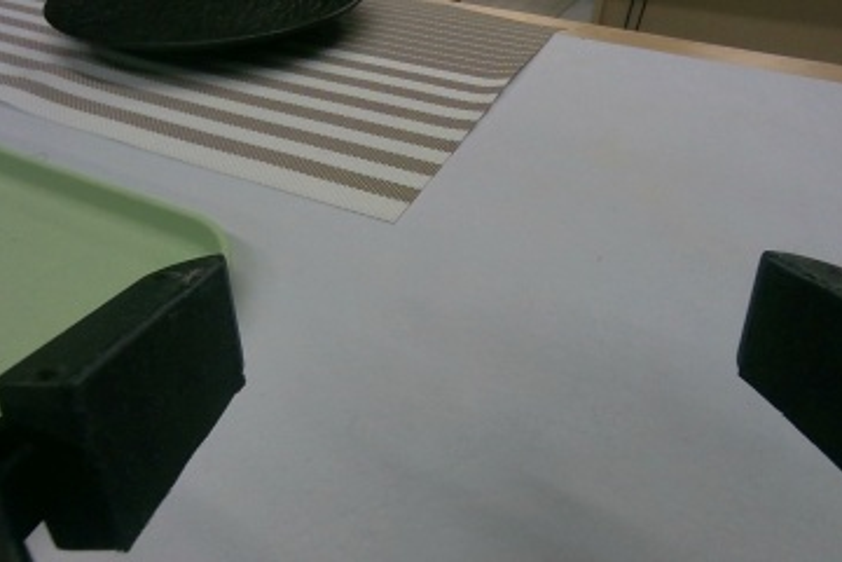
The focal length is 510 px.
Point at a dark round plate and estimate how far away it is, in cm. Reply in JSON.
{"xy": [155, 24], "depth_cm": 34.1}
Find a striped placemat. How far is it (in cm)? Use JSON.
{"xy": [330, 115], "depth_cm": 27.2}
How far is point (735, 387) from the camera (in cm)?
15.4
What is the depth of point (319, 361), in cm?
16.0
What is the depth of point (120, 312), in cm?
6.7
